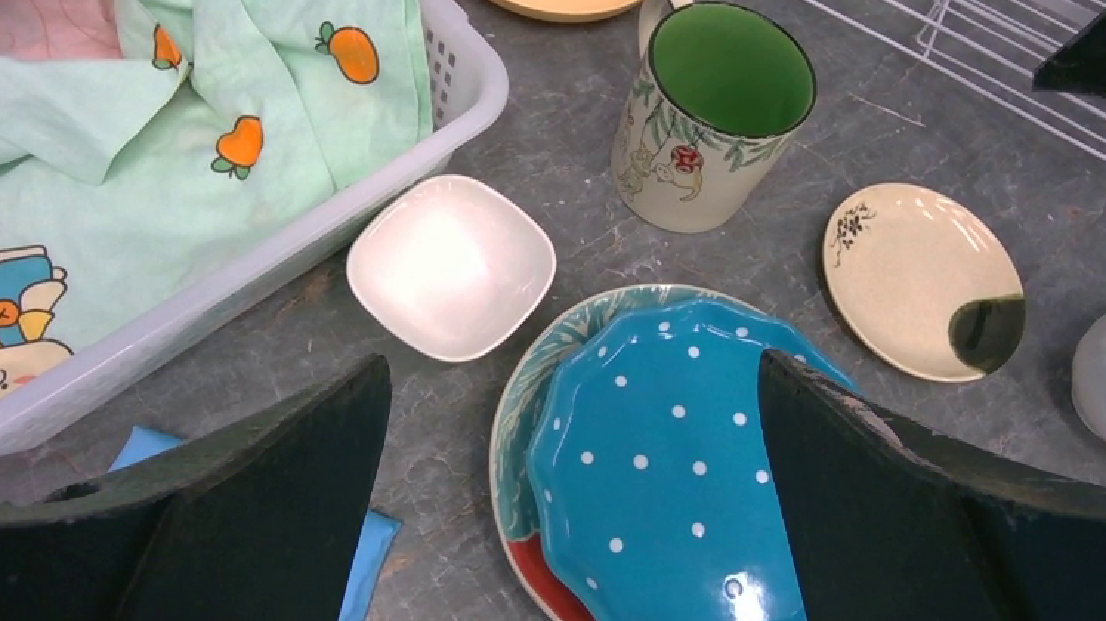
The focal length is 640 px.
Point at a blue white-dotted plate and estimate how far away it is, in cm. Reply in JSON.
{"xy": [667, 550], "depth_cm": 33.1}
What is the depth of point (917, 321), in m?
0.44
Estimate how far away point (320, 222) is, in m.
0.30
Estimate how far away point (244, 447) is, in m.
0.09
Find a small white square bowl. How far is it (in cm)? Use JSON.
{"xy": [453, 255], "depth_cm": 38.8}
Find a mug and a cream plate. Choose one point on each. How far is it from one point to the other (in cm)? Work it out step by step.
Mug: pixel (719, 101), depth ≈ 43.3 cm
Cream plate: pixel (923, 286), depth ≈ 45.5 cm
Gap in the image plane ≈ 19.7 cm
Depth gap = 45.5 − 43.3 = 2.2 cm
Straight-line distance = √(gap in the image plane² + depth gap²) = √(19.7² + 2.2²) = 19.8 cm
